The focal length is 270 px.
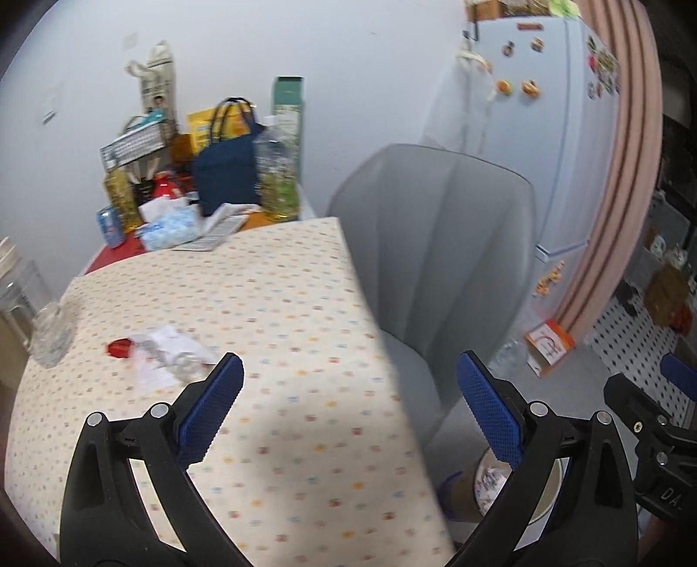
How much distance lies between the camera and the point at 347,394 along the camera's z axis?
0.253 metres

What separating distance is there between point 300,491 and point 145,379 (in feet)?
0.762

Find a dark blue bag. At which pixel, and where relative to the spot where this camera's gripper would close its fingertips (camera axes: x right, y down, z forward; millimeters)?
[227,177], offset (-288, -278, 429)

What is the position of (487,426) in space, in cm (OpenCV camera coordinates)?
(5.0, 5.3, 7.6)

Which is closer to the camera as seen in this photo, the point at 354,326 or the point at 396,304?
the point at 354,326

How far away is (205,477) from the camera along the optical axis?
17.1 centimetres

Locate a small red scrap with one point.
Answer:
(120,348)

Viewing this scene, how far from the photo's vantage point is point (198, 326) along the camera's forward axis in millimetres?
323

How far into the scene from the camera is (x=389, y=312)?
2.245ft

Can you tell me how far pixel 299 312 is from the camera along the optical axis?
35.0cm

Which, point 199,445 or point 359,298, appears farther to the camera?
point 359,298

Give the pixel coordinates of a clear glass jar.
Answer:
(52,336)

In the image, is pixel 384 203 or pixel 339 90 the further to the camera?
pixel 339 90

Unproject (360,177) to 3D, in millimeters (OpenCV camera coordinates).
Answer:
(30, -239, 599)

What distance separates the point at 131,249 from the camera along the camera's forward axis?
1.723 feet

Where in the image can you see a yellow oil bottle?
(120, 196)

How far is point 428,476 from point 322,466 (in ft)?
0.318

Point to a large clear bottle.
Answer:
(279, 179)

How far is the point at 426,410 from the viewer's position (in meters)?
0.521

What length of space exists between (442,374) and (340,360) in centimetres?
36.1

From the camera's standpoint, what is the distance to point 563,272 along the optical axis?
0.889m

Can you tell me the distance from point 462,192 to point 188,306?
53.8 centimetres
